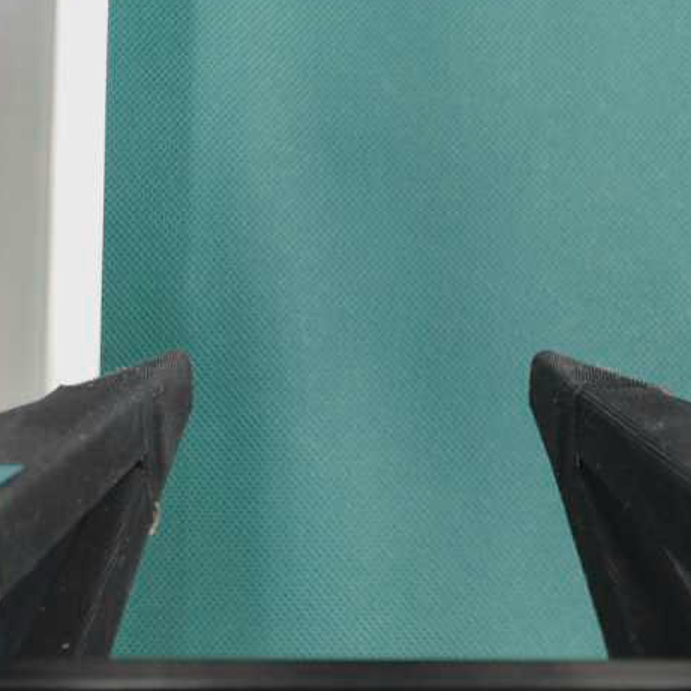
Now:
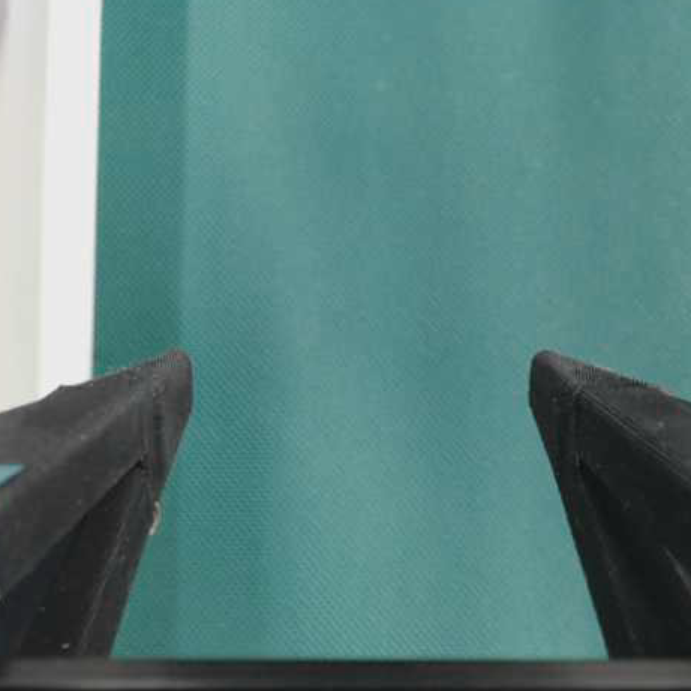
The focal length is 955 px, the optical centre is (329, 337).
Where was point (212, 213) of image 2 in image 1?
[217, 214]
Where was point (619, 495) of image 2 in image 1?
on the gripper
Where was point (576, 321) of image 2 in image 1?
[582, 322]
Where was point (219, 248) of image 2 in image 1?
[225, 248]
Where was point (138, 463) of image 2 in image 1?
on the gripper
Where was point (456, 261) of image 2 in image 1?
[462, 262]
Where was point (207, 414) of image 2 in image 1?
[213, 414]
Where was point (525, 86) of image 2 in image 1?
[531, 86]
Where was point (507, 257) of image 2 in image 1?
[513, 258]
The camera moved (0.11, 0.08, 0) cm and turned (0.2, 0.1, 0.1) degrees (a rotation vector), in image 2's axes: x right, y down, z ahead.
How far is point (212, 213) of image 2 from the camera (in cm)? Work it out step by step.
Same point in image 1: (217, 214)
Lens distortion: small
Corrected for the turn = (217, 214) rotated by (-0.2, -0.1, -0.1) degrees = (215, 218)
Parallax in y = 218 - 213 = 5 px, too small to triangulate
Estimated depth ~ 23.0 cm
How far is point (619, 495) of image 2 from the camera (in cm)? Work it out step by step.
Same point in image 1: it moves with the camera, so can't triangulate
Estimated depth ~ 12.4 cm
